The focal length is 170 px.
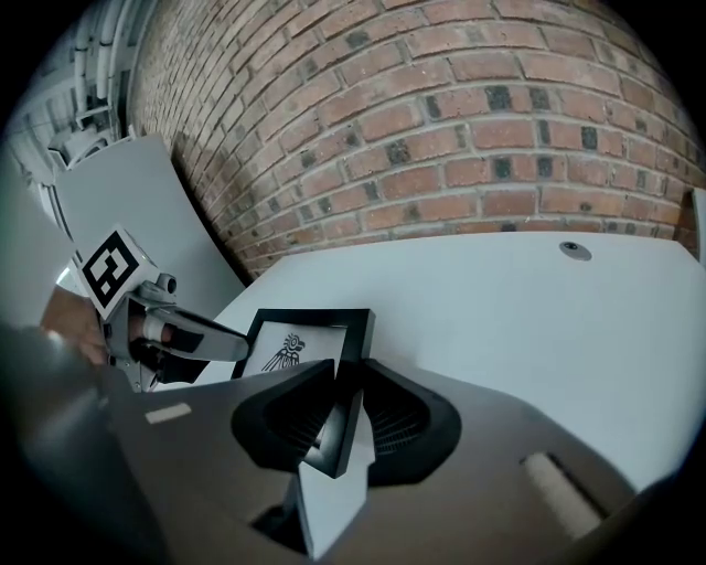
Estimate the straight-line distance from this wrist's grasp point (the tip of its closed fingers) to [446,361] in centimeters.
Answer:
9.7

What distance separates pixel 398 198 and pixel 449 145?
0.440 feet

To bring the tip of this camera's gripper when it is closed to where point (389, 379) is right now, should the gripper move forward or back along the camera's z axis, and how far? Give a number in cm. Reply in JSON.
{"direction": "back", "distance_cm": 2.8}

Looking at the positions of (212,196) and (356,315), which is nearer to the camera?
(356,315)

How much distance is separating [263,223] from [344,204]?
31.9cm

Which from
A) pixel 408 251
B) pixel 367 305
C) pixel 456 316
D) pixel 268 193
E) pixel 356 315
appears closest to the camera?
pixel 356 315

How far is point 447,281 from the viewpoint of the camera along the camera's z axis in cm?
20.8

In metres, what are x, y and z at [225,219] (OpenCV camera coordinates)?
(-0.533, -0.258, 0.575)

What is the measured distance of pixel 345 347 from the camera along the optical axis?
0.117m

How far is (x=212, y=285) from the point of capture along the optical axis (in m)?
0.595

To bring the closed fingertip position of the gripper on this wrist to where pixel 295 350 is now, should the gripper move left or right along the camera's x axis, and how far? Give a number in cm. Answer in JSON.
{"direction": "left", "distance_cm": 4.4}

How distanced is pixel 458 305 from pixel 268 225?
0.560m

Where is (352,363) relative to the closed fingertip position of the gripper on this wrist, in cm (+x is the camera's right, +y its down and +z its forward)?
(0.7, 0.6, 0.4)

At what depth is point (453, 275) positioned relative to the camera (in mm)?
213

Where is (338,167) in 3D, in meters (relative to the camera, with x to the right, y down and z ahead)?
(-0.031, -0.236, 0.308)

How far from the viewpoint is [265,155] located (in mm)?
339

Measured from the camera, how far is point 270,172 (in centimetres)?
37.0

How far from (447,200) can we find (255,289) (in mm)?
503

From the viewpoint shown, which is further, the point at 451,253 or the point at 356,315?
the point at 451,253

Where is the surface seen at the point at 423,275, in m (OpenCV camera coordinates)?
(0.104, -0.008, 0.236)

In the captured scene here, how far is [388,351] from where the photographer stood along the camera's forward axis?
0.163m

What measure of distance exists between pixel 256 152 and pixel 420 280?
50.2 cm

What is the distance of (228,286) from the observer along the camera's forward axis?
664 mm

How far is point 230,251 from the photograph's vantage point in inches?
28.69

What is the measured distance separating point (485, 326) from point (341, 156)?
1.209ft

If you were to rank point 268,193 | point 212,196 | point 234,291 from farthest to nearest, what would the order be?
point 234,291
point 212,196
point 268,193

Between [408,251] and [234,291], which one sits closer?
[408,251]
